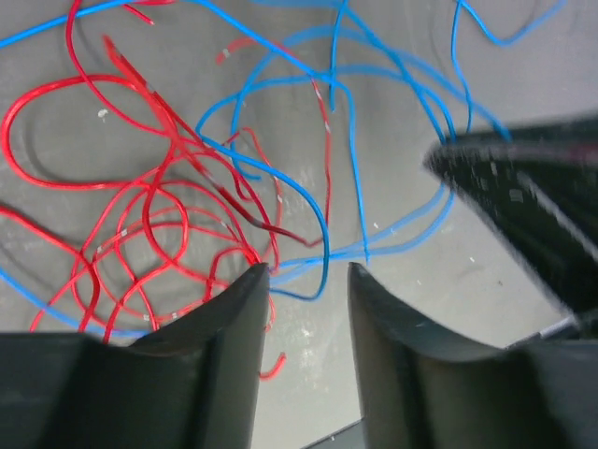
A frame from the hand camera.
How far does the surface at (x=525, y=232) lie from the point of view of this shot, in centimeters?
From the viewpoint of this photo, the surface at (x=525, y=232) is 13.3 centimeters away.
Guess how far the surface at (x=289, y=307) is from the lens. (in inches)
The estimated depth of the surface at (x=289, y=307) from the camera is 9.5 inches.
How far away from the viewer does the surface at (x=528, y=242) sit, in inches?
The surface at (x=528, y=242) lies at roughly 5.3 inches from the camera.
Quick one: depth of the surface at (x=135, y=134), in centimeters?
Seen from the camera, the surface at (x=135, y=134) lies at a depth of 16.6 centimeters.
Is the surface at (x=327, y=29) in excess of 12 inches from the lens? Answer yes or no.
No
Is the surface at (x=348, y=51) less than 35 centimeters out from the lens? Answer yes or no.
Yes
